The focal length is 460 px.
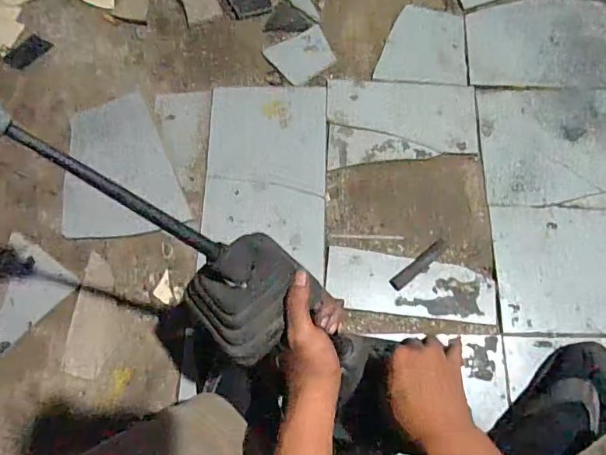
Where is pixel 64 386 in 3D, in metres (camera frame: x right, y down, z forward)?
(-0.328, 0.219, 0.627)

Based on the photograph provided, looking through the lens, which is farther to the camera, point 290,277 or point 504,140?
point 504,140

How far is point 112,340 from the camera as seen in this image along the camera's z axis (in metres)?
0.645

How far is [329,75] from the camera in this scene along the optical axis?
746mm

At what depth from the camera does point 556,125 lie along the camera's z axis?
28.11 inches

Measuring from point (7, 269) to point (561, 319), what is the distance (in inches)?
31.28

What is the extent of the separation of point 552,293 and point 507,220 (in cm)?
12.1

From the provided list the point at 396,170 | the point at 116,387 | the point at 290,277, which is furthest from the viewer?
the point at 396,170

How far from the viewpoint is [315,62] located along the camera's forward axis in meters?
0.751

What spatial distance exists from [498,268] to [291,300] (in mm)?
396

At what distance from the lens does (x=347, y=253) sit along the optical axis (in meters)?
0.676

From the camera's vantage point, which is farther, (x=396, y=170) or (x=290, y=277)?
(x=396, y=170)

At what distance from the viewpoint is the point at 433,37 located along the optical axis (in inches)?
30.06

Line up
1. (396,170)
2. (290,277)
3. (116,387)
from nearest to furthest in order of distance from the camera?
(290,277) < (116,387) < (396,170)

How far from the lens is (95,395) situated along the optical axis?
0.623 metres

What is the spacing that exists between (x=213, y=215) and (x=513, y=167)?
46.7 cm

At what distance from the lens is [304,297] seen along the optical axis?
1.322ft

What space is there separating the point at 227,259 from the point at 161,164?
1.265 ft

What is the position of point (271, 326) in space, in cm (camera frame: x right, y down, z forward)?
(-2.8, 8.7, 40.2)

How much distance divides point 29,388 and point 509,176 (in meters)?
0.756

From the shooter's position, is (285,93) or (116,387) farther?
(285,93)

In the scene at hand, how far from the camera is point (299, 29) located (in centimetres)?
77.0

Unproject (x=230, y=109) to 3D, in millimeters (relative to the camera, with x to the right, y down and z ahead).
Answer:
(-117, -191, 741)
